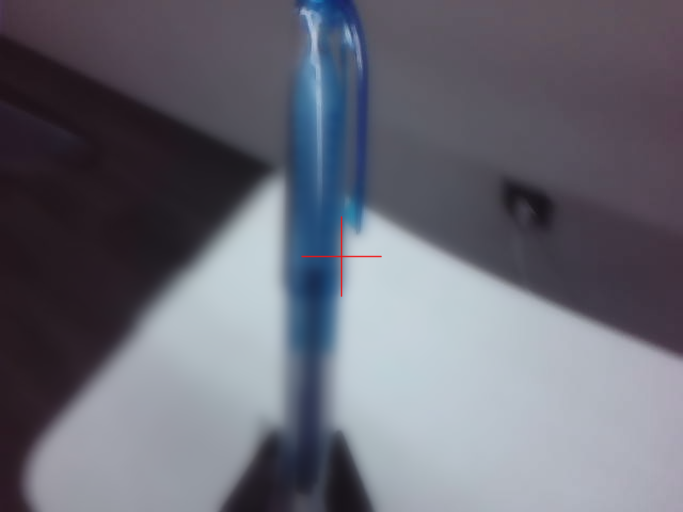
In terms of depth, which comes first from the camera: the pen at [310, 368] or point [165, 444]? The pen at [310, 368] is closer to the camera.
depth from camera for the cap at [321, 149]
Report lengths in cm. Somewhere near 9.1 centimeters.
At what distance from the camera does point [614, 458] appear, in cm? Roughly 38.8 centimeters from the viewpoint.
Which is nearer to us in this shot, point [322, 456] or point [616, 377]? point [322, 456]
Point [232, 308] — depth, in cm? Point [232, 308] sits about 54.5 centimeters away.
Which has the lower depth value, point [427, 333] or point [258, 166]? That would be point [427, 333].
